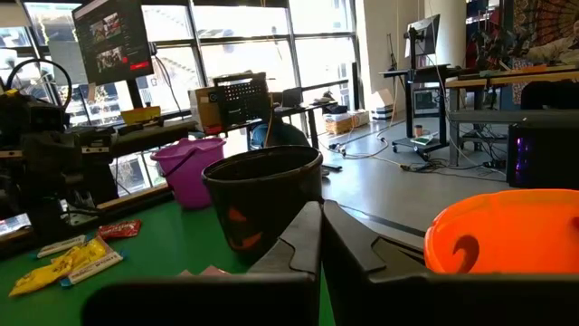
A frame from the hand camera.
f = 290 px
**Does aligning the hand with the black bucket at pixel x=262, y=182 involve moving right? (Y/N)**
N

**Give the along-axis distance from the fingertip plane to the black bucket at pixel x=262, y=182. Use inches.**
8.9in

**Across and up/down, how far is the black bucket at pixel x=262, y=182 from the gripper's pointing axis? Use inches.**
left: 2.0in, then down: 3.5in

